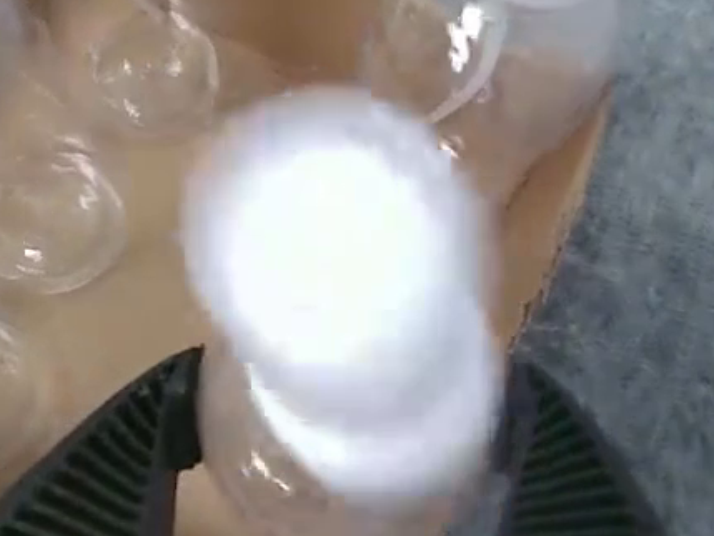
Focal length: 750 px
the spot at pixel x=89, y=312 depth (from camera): 8 in
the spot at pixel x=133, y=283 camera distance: 8 in
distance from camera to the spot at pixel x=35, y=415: 7 in
